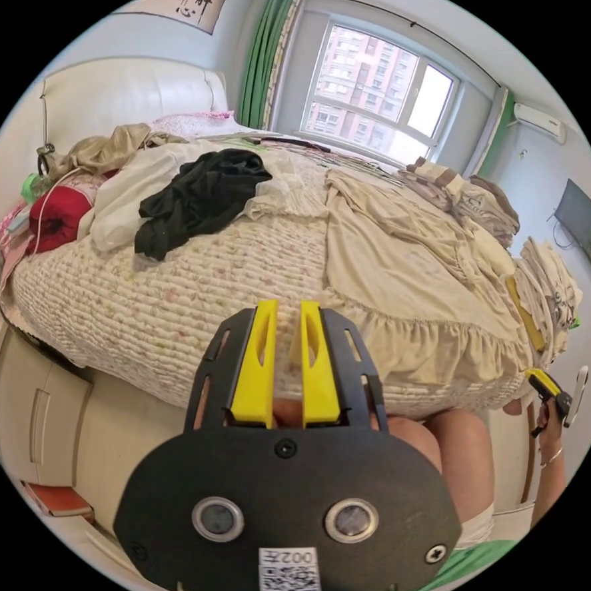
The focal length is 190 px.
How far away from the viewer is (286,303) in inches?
7.62

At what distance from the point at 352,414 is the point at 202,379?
6.2 cm

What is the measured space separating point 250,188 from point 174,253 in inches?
5.05

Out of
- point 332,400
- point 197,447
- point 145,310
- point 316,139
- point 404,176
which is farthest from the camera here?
point 316,139

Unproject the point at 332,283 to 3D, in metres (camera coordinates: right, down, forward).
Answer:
(0.042, -0.014, 0.209)

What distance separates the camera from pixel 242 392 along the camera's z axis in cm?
6.6

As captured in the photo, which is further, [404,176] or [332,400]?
[404,176]

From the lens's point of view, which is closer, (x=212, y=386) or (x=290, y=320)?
(x=212, y=386)

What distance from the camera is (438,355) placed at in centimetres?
18.3

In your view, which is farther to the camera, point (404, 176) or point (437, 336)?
point (404, 176)

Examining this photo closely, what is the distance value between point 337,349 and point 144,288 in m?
0.198

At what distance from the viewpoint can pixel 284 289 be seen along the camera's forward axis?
0.202m

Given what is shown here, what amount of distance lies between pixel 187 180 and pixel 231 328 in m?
0.248

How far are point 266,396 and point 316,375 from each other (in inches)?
0.87

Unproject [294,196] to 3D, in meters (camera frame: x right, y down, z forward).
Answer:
(-0.002, -0.162, 0.286)

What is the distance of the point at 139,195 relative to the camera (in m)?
0.201

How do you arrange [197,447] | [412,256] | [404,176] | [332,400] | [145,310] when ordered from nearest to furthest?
[197,447], [332,400], [145,310], [412,256], [404,176]

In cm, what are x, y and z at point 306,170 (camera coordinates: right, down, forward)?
(3.7, -43.3, 57.5)

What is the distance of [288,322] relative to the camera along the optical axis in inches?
7.18

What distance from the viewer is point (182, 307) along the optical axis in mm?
168

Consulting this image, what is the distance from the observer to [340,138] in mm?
1743

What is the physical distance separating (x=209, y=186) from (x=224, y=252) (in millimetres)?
103

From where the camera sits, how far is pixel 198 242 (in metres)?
0.204
